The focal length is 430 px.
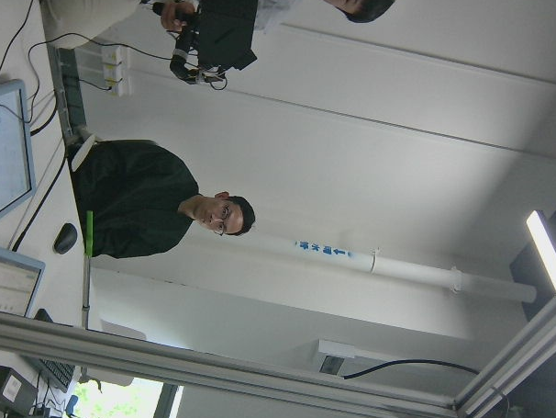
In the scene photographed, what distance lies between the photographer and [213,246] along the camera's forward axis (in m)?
2.83

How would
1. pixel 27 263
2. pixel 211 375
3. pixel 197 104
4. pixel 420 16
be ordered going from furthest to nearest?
pixel 197 104, pixel 420 16, pixel 27 263, pixel 211 375

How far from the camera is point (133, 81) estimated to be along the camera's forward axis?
255.4 centimetres

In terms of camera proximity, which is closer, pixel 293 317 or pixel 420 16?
pixel 420 16

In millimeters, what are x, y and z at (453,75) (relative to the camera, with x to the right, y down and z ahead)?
(948, -718, 2317)

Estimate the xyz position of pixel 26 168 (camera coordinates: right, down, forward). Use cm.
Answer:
(-64.2, -10.3, 108.1)

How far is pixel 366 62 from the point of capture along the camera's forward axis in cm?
232.1

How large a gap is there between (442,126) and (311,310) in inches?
52.82

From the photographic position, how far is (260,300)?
2609 millimetres

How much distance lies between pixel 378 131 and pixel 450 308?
1.23 metres

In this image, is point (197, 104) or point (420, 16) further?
point (197, 104)

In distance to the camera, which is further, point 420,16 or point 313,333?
point 313,333

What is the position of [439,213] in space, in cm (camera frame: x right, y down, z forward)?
(107.7, 3.1, 286.7)

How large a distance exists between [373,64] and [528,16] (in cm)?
76.7

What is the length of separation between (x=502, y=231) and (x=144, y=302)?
242.7cm

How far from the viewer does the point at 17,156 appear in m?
1.04

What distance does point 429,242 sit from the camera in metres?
3.02

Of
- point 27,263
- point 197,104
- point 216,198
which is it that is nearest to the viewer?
point 27,263

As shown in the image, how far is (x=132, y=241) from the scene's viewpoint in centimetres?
194.7

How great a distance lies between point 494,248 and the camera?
2.99 metres

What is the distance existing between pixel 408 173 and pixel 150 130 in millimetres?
1675

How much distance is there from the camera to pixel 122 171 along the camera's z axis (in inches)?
70.75

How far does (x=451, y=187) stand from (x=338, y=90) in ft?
3.24
